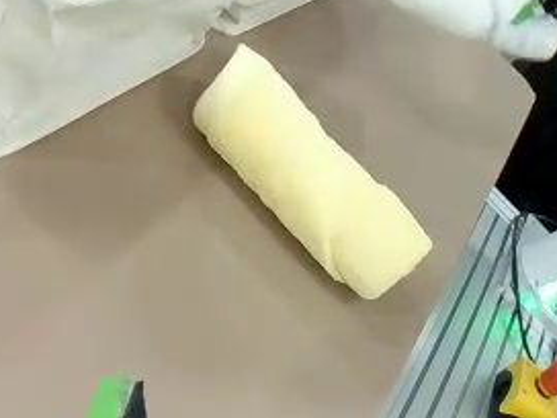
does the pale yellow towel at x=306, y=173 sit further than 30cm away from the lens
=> yes
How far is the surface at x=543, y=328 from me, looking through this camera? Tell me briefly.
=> Roughly 101.4cm from the viewpoint.
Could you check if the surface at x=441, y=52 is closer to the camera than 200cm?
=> yes
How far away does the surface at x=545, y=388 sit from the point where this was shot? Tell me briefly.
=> Maybe 82.6cm.
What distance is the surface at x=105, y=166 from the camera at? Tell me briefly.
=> Its depth is about 52.0cm.
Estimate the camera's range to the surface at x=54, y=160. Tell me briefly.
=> About 49.5cm.
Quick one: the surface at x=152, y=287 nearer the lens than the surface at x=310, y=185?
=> yes
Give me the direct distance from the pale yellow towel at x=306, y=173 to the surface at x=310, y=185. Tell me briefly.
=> Close to 1.0cm.
